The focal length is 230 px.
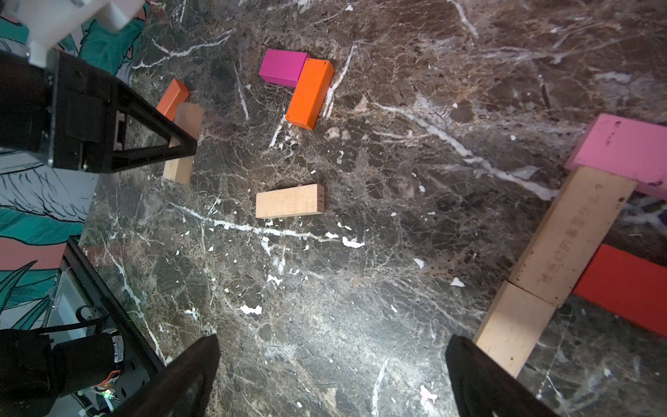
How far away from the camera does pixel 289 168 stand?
25.2cm

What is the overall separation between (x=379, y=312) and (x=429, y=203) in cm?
9.1

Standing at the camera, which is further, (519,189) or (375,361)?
(375,361)

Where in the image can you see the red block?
[628,285]

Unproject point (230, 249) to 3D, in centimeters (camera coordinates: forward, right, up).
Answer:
(27.8, -11.8, -3.9)

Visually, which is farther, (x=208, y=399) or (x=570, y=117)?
(x=570, y=117)

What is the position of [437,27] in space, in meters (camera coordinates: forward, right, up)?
(0.196, 0.090, 0.146)

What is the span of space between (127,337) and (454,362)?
1.472 ft

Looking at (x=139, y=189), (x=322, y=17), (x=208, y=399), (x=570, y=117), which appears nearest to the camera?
(x=208, y=399)

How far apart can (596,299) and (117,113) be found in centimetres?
32.2

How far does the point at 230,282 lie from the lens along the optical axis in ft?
0.893

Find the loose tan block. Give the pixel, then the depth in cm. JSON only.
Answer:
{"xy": [289, 201], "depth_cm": 22.9}

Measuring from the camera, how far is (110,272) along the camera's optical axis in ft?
1.331

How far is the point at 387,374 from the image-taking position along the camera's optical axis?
184 millimetres

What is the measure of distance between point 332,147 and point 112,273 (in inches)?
17.55

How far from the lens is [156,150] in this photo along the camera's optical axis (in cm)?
21.0

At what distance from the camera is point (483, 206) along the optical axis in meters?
0.167

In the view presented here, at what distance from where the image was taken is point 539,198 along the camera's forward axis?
0.504ft

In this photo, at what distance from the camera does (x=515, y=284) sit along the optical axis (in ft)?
0.470

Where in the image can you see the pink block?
[624, 151]
